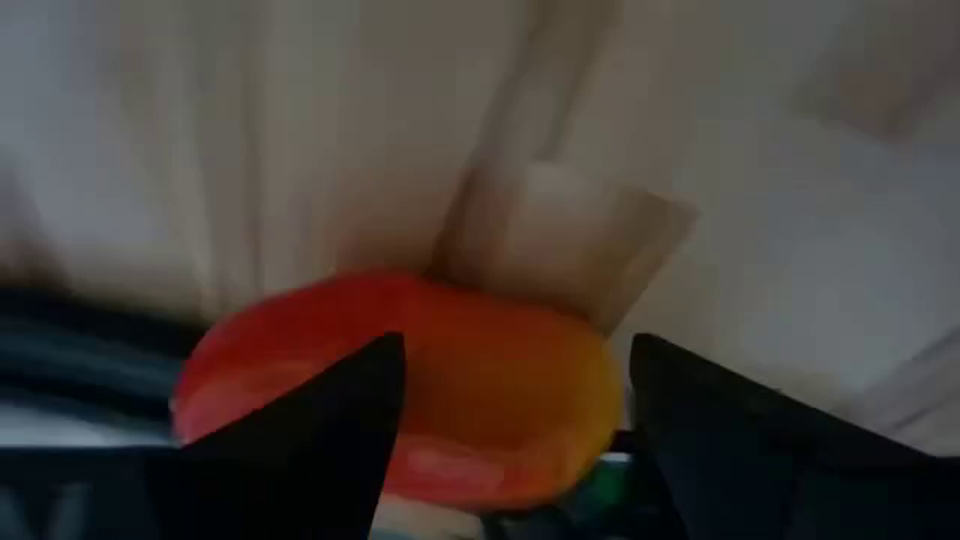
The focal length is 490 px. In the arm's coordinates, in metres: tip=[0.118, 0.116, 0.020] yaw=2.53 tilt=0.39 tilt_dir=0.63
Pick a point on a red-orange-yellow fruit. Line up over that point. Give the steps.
Red-orange-yellow fruit: at (449, 392)
Going straight down, the gripper lands at: (537, 251)
Offset right in the image ≈ -0.016 m
Offset up in the image ≈ -0.008 m
Image right, in the arm's axes = (cos(yaw), sin(yaw)) = (cos(2.53), sin(2.53)) = (-0.819, 0.574)
Image up, in the arm's axes = (-sin(yaw), cos(yaw)) = (-0.574, -0.819)
Move = offset right * image right + offset up * image up = -0.016 * (-0.819, 0.574) + (-0.008) * (-0.574, -0.819) = (0.018, -0.003) m
Target = tip + move = (0.118, 0.116) + (0.018, -0.003) = (0.136, 0.113) m
Length of the move = sqrt(0.018^2 + (-0.003)^2) = 0.018 m
Already lined up (within 0.02 m)? 0.018 < 0.02, so yes
